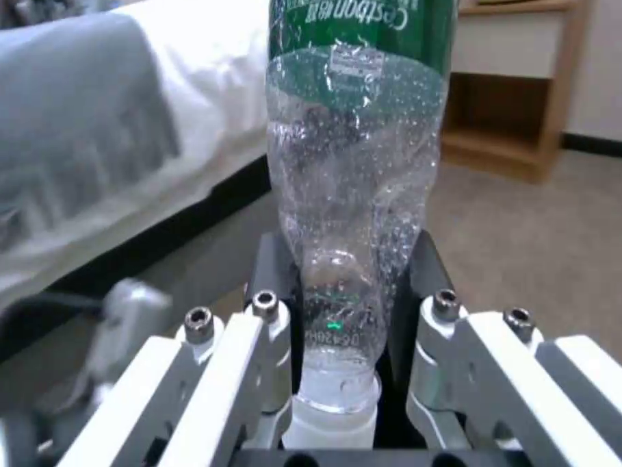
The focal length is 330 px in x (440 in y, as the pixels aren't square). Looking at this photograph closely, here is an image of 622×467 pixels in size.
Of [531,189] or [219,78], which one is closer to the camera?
[219,78]

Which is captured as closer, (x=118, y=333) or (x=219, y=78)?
(x=118, y=333)

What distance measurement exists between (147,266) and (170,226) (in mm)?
84

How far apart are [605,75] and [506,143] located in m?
0.358

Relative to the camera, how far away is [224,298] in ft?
3.041

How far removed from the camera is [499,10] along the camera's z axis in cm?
110.1

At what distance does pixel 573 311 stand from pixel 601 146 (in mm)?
815

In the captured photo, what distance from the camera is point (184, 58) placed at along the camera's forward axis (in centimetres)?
62.0

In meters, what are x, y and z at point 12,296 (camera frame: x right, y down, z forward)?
(-0.467, 0.074, 0.512)

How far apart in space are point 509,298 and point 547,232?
0.305 metres

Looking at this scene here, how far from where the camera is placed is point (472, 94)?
4.972 feet

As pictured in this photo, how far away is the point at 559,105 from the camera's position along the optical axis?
3.872 ft

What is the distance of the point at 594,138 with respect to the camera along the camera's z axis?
129.4 centimetres

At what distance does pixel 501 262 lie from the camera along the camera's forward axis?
0.917m

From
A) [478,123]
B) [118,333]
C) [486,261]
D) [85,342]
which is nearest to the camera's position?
[118,333]

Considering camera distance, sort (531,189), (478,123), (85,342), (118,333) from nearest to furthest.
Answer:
(118,333) → (85,342) → (531,189) → (478,123)

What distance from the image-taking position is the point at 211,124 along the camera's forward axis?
0.672 metres

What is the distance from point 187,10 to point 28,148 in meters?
0.335

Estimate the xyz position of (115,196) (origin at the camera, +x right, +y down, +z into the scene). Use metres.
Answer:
(-0.336, -0.047, 0.566)

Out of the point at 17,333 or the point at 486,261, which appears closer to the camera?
the point at 17,333

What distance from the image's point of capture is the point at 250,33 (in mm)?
709

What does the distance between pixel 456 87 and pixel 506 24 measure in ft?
1.033

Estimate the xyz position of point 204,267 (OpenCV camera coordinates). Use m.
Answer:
(-0.275, 0.066, 0.864)
